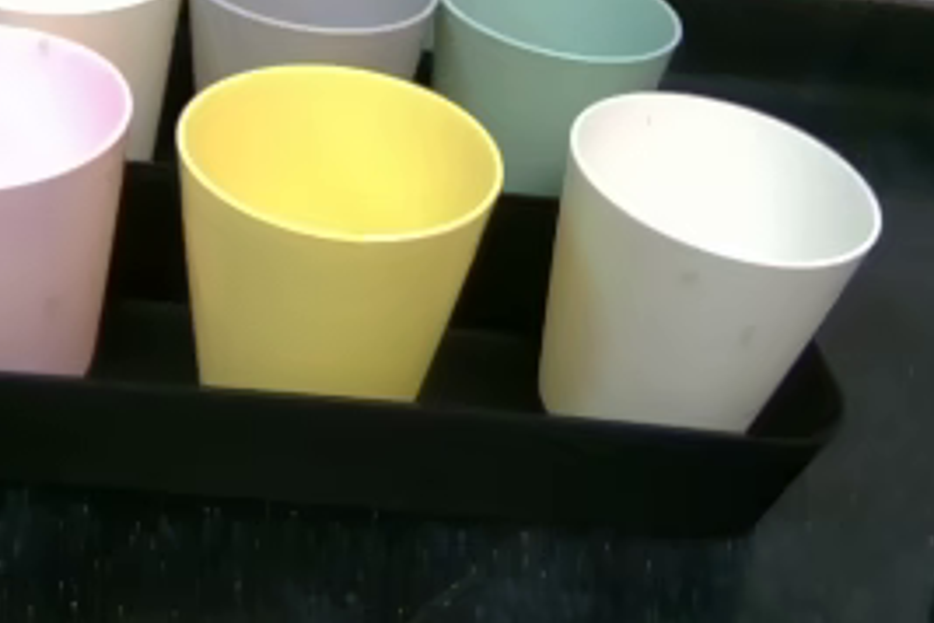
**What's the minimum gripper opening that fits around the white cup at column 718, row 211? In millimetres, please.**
around 67 millimetres

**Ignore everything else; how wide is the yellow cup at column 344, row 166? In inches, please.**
around 2.7 inches

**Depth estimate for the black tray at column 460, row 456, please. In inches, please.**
around 10.9 inches

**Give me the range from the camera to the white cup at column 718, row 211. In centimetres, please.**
around 31.2 centimetres

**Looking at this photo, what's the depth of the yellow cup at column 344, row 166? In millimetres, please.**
around 308 millimetres

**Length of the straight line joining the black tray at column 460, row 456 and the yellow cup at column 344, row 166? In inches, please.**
around 3.3 inches

